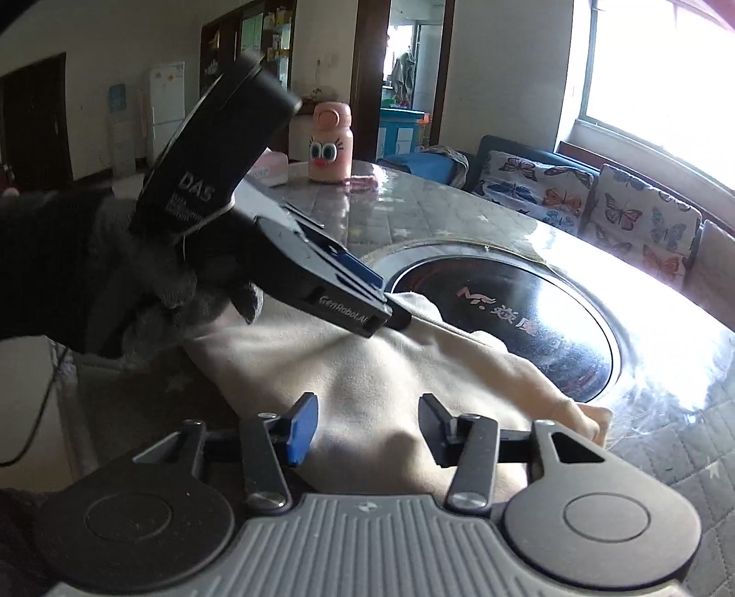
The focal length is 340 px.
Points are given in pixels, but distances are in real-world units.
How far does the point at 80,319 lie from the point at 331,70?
3110 mm

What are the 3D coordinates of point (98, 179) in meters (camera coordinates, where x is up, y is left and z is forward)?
(1.885, 3.709, 3.304)

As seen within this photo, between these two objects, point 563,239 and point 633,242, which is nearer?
point 563,239

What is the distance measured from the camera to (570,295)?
35.6 cm

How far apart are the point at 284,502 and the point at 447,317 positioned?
10.30 inches

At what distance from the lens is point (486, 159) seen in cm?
175.2

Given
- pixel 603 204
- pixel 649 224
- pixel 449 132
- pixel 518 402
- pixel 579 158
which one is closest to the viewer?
pixel 518 402

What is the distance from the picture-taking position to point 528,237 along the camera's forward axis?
19.20 inches

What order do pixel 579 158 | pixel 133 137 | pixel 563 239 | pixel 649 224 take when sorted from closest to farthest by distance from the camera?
pixel 563 239, pixel 649 224, pixel 579 158, pixel 133 137

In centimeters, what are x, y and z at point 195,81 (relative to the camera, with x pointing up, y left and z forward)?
(347.3, 255.5, 366.8)

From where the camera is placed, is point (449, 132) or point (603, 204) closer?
point (603, 204)

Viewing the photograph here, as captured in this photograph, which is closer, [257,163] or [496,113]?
[257,163]

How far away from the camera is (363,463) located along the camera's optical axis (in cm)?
14.3

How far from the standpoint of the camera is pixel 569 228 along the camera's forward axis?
4.756 ft

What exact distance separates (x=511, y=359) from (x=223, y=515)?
0.694 feet

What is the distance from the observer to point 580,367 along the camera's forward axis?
0.838 feet

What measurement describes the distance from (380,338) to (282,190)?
42.5 cm

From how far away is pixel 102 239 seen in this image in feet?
0.442

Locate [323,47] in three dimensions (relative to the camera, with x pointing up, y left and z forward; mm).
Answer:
(2411, 398, 2323)

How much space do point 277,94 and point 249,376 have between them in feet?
0.490

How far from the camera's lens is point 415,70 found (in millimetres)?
3538

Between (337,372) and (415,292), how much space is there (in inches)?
6.24

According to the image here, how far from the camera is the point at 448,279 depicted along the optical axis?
351 mm
